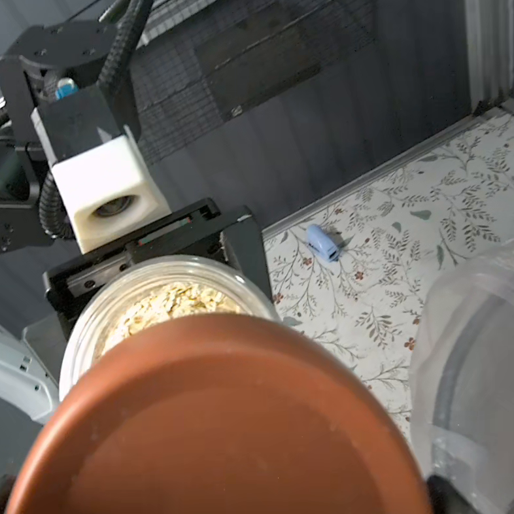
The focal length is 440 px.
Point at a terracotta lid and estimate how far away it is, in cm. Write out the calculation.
Location: (218, 511)
Opposite edges: (16, 482), (422, 482)
Apparent size = 422 - 16 = 406 px
True size: about 7.3 cm
Distance = focal length * true size / apparent size = 440 * 7.3 / 406 = 7.9 cm
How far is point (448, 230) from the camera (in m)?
0.631
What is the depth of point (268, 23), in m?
0.615
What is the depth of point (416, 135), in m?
0.813
